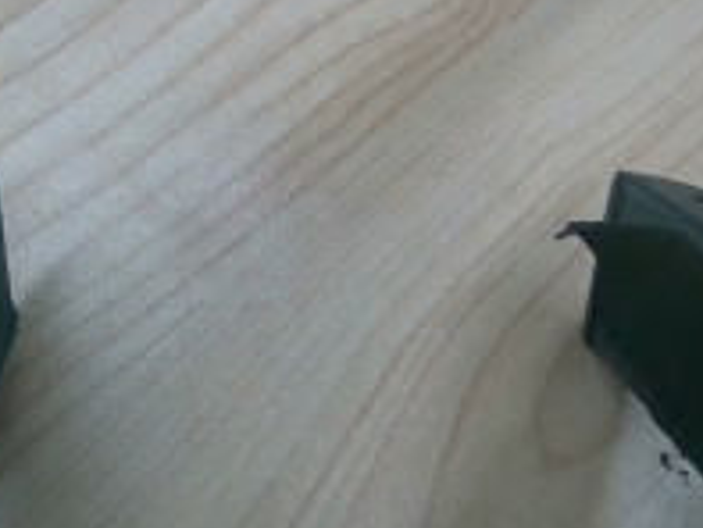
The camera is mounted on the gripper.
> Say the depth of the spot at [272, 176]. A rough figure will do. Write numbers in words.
Twelve centimetres
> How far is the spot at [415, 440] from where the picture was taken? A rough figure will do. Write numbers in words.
Ten centimetres
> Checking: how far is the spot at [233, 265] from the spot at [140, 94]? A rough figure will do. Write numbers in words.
Three centimetres
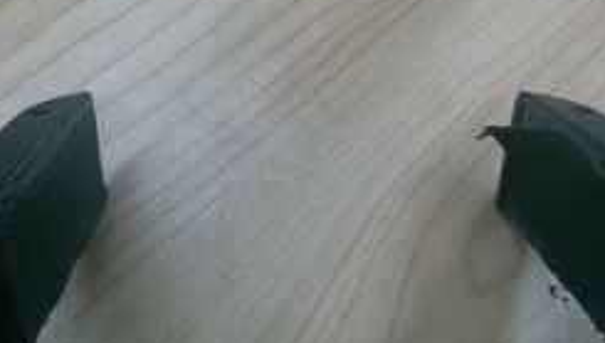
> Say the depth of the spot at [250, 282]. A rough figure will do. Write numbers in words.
Ten centimetres
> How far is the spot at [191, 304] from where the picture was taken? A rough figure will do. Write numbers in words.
Ten centimetres
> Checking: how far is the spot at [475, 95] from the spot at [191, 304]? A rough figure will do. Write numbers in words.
Seven centimetres
